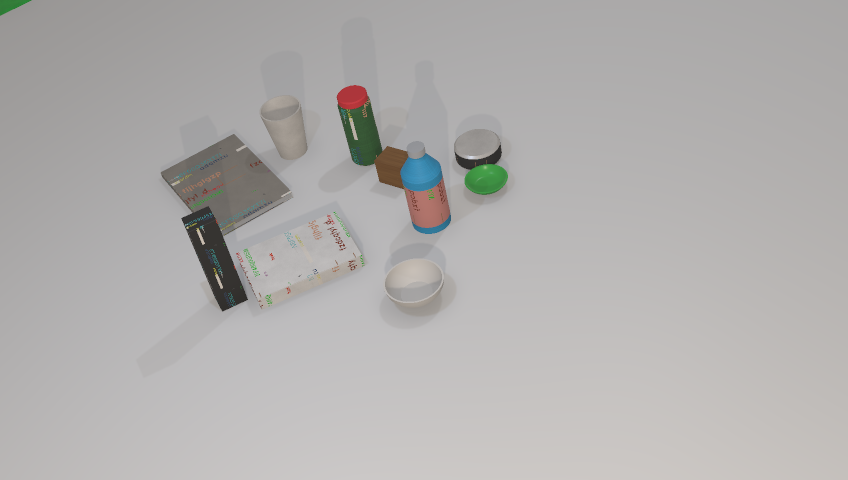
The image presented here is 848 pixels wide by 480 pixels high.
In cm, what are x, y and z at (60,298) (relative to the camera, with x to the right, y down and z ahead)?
(-64.1, 10.3, 204.9)

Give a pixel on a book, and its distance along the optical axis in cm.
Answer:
(227,183), 218.2 cm

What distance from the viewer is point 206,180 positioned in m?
2.20

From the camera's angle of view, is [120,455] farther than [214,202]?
No

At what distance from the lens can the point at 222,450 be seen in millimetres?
1745

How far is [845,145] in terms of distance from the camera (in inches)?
78.57

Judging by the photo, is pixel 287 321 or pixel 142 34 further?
pixel 142 34

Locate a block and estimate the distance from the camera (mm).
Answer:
(391, 166), 2079 mm

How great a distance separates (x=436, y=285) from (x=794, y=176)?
0.63 metres

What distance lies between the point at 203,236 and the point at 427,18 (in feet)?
2.88

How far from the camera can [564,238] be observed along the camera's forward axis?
6.388 ft

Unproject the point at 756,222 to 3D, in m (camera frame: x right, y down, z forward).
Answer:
(0.544, -0.029, 1.900)

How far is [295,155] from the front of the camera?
2215mm

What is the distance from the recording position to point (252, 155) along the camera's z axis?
2.23 m

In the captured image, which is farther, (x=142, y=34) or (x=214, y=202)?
(x=142, y=34)

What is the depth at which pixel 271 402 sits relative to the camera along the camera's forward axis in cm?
179.6

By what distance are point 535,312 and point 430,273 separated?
193 millimetres

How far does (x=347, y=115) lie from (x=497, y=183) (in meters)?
0.29

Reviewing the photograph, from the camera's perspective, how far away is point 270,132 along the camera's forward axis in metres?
2.18
